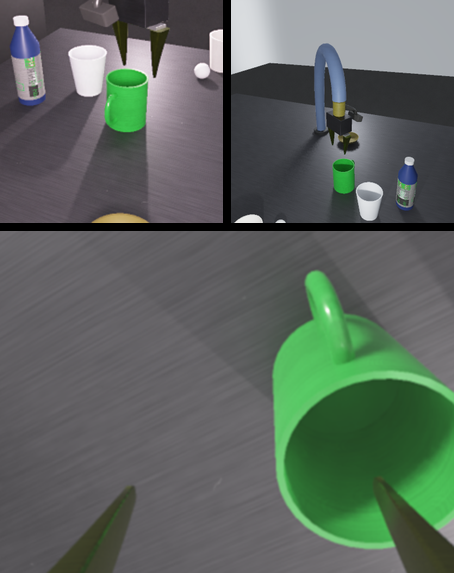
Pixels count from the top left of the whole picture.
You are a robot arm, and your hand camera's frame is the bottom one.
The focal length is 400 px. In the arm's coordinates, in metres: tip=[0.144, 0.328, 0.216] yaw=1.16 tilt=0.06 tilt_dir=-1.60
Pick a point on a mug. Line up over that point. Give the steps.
Mug: at (366, 427)
Where the gripper would land: (261, 353)
Error right in the image ≈ 0.071 m
Error up in the image ≈ -0.052 m
Image right, in the arm's axes = (cos(yaw), sin(yaw)) = (cos(1.16), sin(1.16)) = (0.399, 0.917)
Image up, in the arm's axes = (-sin(yaw), cos(yaw)) = (-0.917, 0.399)
Move = error right * image right + error up * image up = 0.071 * (0.399, 0.917) + (-0.052) * (-0.917, 0.399) = (0.076, 0.044) m
Goal = tip + move = (0.144, 0.328) + (0.076, 0.044) = (0.220, 0.372) m
Length of the move = sqrt(0.076^2 + 0.044^2) = 0.088 m
Lined up before the move (within 0.02 m)? 0.088 >= 0.02, so no
